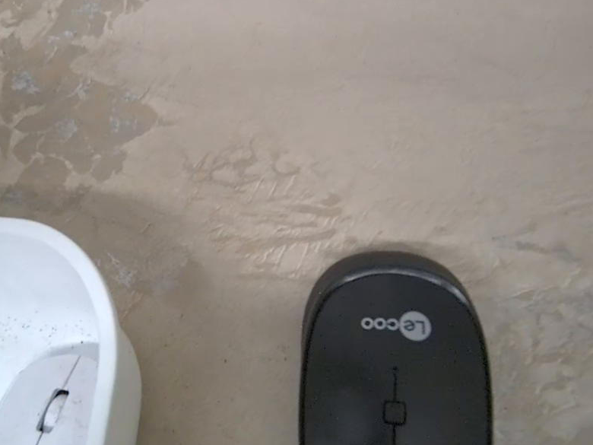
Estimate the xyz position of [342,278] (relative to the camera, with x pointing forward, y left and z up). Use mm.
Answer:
(196, -14, -20)

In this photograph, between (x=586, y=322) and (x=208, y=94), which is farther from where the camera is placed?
(x=208, y=94)

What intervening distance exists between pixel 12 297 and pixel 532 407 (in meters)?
0.209

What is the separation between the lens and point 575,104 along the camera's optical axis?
25.6 cm

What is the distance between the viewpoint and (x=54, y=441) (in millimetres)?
167

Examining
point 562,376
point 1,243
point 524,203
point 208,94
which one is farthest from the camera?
point 208,94

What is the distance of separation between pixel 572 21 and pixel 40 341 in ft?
0.894

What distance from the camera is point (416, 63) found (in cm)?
27.1

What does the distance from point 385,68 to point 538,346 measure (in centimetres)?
13.3

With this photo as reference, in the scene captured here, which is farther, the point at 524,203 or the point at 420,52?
the point at 420,52

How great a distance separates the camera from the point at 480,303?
219mm

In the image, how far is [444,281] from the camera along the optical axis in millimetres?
193

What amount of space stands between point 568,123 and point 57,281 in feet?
0.712

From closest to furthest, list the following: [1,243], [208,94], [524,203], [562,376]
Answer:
[1,243]
[562,376]
[524,203]
[208,94]

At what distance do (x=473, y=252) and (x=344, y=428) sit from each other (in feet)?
0.296

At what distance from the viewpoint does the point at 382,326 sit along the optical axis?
183mm

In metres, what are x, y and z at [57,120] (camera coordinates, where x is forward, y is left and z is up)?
(0.272, 0.135, 0.054)

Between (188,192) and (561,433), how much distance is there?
168 mm

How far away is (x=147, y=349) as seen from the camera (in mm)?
212

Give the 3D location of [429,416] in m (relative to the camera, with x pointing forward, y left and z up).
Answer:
(0.174, -0.039, -0.058)

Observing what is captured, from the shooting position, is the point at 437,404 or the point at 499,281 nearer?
the point at 437,404

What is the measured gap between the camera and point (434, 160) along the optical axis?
247 mm

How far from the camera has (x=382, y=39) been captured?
279 mm
